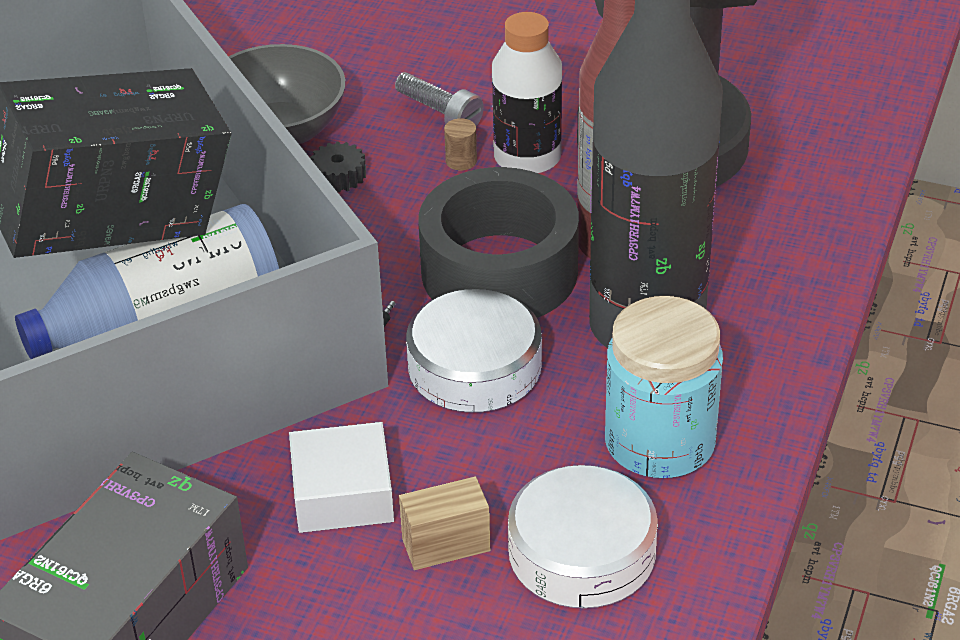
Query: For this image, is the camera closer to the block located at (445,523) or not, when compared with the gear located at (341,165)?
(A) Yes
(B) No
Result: A
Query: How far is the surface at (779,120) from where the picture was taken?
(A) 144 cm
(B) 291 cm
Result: A
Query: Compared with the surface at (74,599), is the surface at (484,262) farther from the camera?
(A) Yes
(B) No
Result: A
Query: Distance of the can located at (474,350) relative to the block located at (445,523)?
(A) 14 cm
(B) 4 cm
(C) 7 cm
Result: A
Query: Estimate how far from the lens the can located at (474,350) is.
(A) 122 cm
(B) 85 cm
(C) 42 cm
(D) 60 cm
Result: A
